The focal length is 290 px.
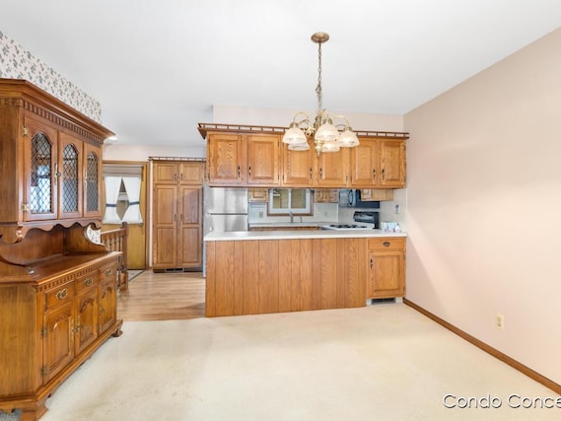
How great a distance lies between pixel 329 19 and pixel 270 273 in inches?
100

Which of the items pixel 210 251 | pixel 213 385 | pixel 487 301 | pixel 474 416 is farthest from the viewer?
pixel 210 251

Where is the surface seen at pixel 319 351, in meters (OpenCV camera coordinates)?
(0.34, 1.21, 2.53)

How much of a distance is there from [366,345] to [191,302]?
2.33 metres

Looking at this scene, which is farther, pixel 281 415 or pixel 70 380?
pixel 70 380

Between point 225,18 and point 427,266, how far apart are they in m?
3.14

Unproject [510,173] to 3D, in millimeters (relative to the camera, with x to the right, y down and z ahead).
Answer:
(1855, -302, 2331)

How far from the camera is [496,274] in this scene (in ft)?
8.05

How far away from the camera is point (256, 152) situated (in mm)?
3548

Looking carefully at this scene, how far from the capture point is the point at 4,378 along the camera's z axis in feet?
5.82

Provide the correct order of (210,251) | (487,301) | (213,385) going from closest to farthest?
(213,385)
(487,301)
(210,251)

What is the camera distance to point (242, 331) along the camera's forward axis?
9.69 ft

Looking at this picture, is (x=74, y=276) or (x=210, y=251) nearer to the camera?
(x=74, y=276)

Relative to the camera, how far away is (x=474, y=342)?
8.69ft

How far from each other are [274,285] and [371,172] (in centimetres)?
187

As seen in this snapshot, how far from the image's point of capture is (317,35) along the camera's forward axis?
2107 mm

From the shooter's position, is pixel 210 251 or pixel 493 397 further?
pixel 210 251

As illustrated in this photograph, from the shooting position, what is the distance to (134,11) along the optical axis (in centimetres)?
189

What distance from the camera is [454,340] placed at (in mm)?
2743

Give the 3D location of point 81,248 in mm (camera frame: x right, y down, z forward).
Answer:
(-1801, 348, 2722)

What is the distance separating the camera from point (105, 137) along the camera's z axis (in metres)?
2.85

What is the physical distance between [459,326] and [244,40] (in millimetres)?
3218

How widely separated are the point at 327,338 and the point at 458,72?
9.02 ft
